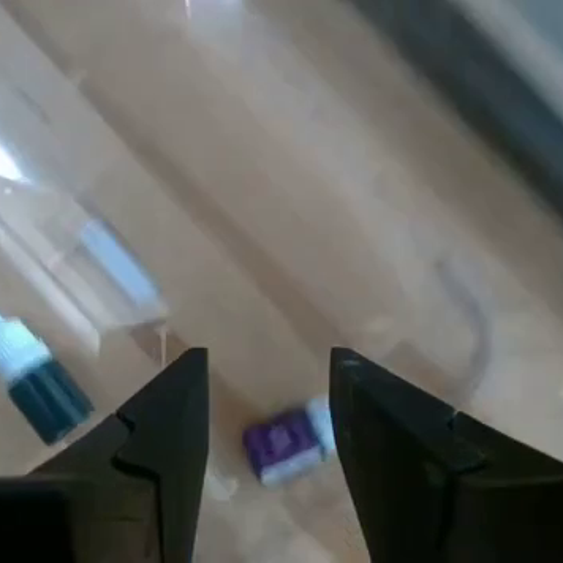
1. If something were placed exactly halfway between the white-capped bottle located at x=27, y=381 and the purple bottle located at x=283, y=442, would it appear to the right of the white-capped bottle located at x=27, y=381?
yes
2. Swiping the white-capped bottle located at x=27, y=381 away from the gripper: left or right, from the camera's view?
left
